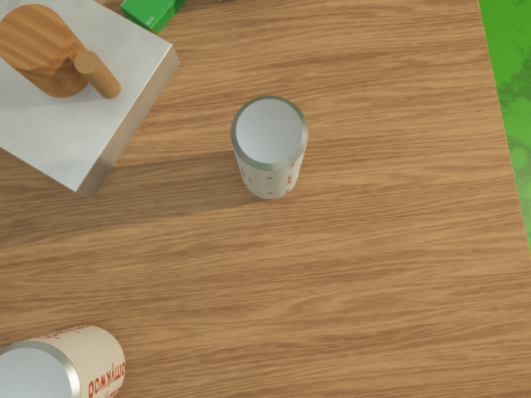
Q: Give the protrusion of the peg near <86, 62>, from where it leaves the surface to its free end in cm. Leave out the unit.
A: 5.5
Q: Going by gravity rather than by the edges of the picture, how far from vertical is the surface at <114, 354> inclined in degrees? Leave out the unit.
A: 0
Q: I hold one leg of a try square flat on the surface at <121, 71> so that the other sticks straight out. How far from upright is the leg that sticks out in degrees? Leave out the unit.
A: 0
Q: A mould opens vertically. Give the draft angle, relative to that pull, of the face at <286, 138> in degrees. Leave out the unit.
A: 90
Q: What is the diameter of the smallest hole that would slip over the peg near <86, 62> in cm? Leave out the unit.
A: 1.9
